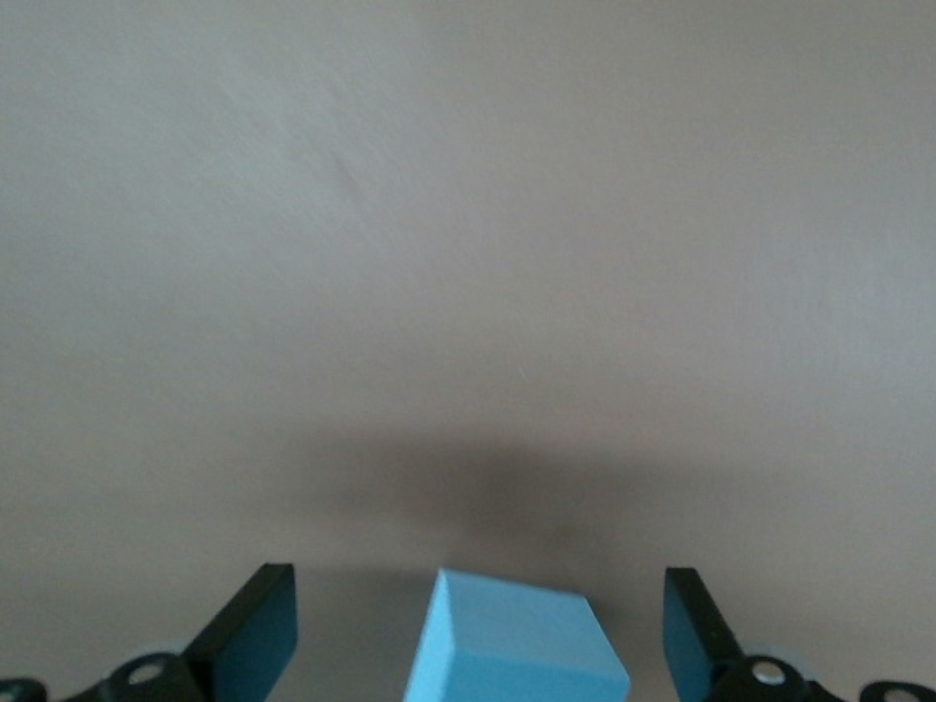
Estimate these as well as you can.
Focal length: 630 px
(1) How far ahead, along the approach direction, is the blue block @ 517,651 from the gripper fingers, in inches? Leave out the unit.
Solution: 0.6
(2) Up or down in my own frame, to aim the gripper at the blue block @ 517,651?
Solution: down
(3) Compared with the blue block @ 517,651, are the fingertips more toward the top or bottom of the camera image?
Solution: top
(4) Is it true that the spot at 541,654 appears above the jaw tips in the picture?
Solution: no
